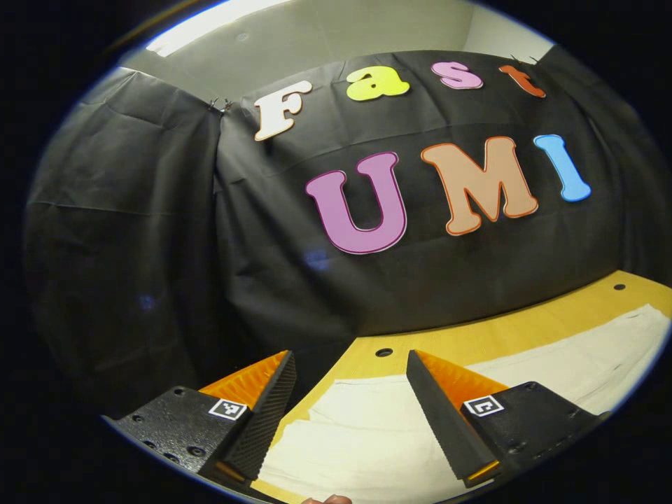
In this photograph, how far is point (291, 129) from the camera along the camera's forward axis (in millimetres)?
713

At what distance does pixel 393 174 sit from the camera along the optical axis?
23.69 inches

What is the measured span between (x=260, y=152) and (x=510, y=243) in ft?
3.065

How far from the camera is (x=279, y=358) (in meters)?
0.133

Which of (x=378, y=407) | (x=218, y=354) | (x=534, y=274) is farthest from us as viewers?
(x=218, y=354)

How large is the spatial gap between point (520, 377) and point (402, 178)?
2.112 feet

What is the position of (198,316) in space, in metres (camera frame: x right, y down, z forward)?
(-0.452, 0.233, 0.603)

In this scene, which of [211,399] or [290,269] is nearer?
[211,399]

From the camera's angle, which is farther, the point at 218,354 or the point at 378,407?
the point at 218,354

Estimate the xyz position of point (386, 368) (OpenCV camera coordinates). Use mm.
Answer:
(123, 338, 492)

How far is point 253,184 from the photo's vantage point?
758 mm

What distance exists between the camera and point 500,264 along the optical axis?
53.6 cm

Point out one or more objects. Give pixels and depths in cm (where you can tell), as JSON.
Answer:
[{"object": "black cloth wall", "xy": [183, 232], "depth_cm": 62.6}, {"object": "table", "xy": [505, 329], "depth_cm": 45.8}, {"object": "trousers", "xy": [380, 434]}]

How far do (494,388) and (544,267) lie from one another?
2.268 ft

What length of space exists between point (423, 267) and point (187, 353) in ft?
2.544

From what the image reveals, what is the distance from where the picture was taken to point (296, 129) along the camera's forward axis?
706mm

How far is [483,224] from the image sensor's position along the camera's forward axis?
54.0 centimetres

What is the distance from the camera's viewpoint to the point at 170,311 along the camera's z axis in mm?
496
